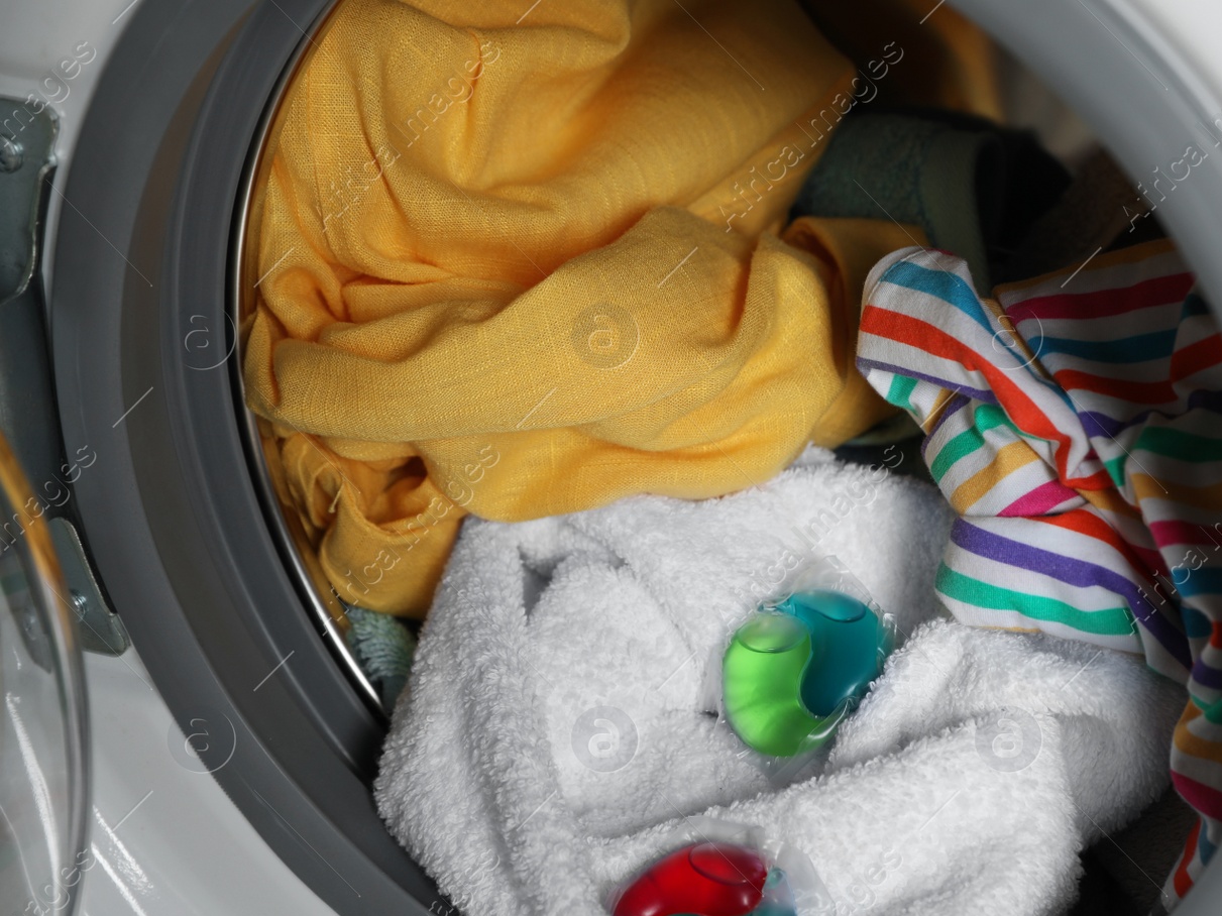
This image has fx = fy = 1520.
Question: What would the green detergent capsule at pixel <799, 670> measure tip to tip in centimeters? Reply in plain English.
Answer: 4.4 centimetres end to end.

